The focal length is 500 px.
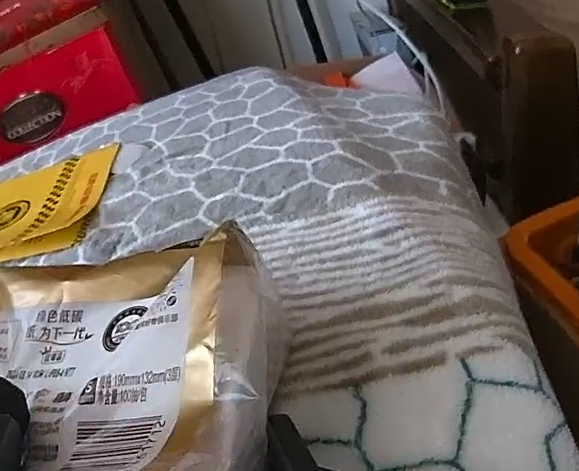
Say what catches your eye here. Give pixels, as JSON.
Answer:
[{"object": "orange bin", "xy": [553, 265]}]

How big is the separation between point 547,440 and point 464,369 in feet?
0.102

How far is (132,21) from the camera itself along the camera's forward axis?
2.687ft

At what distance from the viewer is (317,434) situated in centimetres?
11.9

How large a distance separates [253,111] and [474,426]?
0.255 metres

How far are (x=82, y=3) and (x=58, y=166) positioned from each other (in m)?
0.465

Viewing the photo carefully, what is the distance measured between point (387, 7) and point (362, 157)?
924mm

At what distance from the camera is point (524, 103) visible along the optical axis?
0.394m

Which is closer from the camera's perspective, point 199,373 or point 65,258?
point 199,373

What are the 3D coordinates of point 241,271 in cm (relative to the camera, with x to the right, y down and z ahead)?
(-1.1, 0.9, 11.9)

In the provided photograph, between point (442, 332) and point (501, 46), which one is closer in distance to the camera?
point (442, 332)

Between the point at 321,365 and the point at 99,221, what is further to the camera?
the point at 99,221

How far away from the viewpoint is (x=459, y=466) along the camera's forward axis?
103 millimetres

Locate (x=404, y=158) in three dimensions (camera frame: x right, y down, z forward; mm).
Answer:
(59, -38, 244)

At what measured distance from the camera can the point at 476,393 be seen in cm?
11.8

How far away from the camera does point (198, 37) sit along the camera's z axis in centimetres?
91.9

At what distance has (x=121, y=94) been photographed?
0.661 meters

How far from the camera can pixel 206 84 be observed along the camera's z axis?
40.5 cm
